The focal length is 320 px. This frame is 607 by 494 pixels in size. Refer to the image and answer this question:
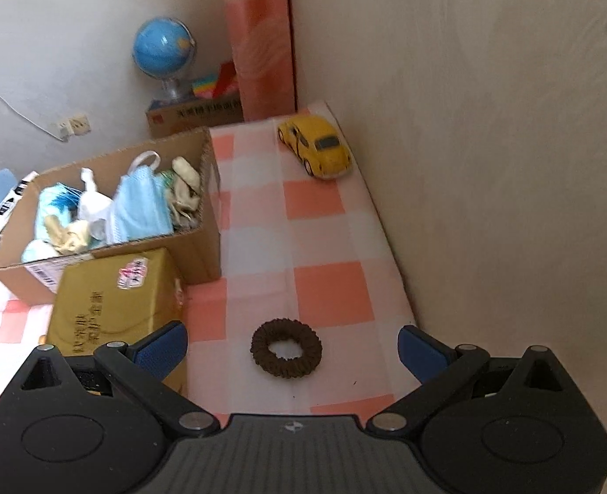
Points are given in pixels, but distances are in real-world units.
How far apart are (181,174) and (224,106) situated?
0.752m

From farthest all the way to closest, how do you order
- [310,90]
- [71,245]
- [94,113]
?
1. [94,113]
2. [310,90]
3. [71,245]

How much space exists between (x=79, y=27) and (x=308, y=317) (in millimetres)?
1290

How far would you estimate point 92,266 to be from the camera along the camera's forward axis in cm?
20.5

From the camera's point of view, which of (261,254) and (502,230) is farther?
(261,254)

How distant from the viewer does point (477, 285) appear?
0.155 m

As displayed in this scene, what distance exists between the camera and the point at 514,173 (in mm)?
114

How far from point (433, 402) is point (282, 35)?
32.13 inches

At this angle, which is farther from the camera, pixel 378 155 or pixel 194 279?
pixel 378 155

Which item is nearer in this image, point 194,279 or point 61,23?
point 194,279

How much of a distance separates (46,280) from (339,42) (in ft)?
1.296

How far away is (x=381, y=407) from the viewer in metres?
0.193

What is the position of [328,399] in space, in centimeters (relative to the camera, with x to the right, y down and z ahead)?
(1.7, 10.0, 20.0)

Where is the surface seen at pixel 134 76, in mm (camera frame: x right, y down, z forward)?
(-633, -643, 999)

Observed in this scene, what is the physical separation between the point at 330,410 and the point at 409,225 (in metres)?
0.144

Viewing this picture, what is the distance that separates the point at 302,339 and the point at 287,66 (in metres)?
0.731

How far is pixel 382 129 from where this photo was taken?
0.864ft

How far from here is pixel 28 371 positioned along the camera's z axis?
0.059 meters

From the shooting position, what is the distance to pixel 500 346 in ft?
0.442

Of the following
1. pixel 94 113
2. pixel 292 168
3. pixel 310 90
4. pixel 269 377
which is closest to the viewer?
pixel 269 377

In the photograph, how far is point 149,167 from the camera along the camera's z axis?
24.3 centimetres

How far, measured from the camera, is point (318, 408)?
19.6 centimetres

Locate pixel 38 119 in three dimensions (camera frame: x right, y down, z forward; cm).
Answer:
(-113.1, -55.0, 98.8)
